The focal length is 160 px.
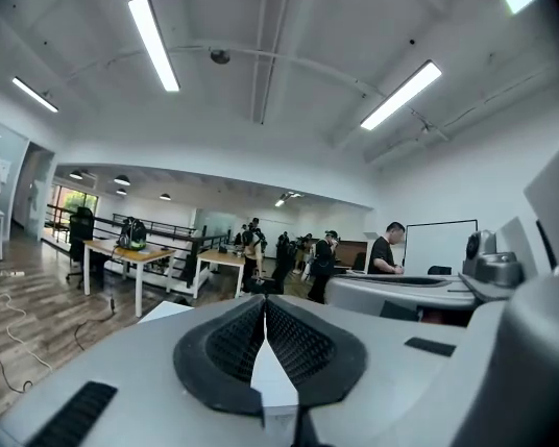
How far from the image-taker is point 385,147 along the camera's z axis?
2.62 m

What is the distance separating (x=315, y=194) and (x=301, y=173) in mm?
464

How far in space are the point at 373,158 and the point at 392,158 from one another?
398mm

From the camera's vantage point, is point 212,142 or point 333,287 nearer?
point 333,287

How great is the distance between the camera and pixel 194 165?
7.900 feet

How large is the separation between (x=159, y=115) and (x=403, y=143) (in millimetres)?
4619

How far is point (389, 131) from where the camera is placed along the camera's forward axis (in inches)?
91.17

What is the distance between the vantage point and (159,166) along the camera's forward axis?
2.25 m

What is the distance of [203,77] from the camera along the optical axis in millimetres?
1772

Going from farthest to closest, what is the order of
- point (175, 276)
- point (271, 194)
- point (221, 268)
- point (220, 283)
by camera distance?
1. point (271, 194)
2. point (221, 268)
3. point (220, 283)
4. point (175, 276)

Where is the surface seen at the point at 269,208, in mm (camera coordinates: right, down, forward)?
(-301, -450, 4799)

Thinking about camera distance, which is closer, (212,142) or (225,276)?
(212,142)

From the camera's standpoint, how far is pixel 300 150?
287.9cm

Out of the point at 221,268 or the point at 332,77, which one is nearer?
the point at 332,77

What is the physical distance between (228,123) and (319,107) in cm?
167.1

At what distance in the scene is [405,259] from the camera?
7.539ft

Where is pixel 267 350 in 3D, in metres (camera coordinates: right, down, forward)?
(-0.019, 0.255, 0.266)

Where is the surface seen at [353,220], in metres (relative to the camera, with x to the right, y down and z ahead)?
(1.961, -0.075, 4.048)

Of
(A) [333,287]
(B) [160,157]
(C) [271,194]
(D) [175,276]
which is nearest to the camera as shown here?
(A) [333,287]

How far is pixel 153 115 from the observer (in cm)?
218.4

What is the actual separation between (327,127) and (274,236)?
3.25 metres

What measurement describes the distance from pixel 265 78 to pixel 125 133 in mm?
2950

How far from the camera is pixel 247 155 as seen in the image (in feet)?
8.66
